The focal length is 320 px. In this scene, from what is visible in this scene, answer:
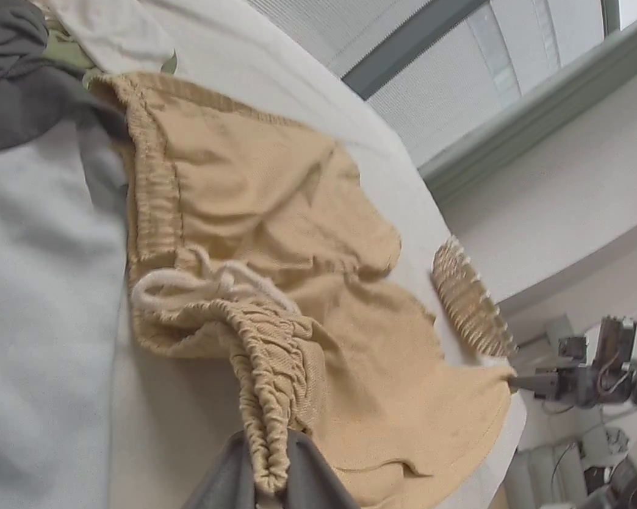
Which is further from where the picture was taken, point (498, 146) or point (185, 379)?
point (498, 146)

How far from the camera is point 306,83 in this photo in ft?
2.34

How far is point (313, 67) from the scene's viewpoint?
3.052 feet

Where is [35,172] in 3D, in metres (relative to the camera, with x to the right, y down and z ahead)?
(-0.139, -0.044, 0.116)

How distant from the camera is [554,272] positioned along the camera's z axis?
5.684 feet

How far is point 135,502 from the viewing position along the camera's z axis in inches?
4.09

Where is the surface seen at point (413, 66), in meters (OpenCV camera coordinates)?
(0.472, -0.879, 1.366)

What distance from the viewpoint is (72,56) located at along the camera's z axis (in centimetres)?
17.8

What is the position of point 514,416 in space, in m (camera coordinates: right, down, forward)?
(0.582, 0.453, 0.792)

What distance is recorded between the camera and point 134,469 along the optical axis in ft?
0.37

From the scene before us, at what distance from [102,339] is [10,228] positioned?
6.9 centimetres

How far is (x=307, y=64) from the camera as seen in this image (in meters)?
0.89

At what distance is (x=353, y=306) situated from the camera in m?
0.33

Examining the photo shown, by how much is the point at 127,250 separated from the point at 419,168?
78.15 inches

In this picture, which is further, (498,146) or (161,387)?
(498,146)

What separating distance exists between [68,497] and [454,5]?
5.690 ft

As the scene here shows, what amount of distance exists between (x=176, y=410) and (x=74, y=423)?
5.7 centimetres

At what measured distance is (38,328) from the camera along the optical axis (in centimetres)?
9.9

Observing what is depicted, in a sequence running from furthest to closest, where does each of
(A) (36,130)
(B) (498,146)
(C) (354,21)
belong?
(B) (498,146), (C) (354,21), (A) (36,130)

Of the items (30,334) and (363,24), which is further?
(363,24)

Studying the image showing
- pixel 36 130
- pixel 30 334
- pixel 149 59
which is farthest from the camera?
pixel 149 59

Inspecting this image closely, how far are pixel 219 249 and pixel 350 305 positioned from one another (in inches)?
6.49

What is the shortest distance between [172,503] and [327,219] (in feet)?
1.03
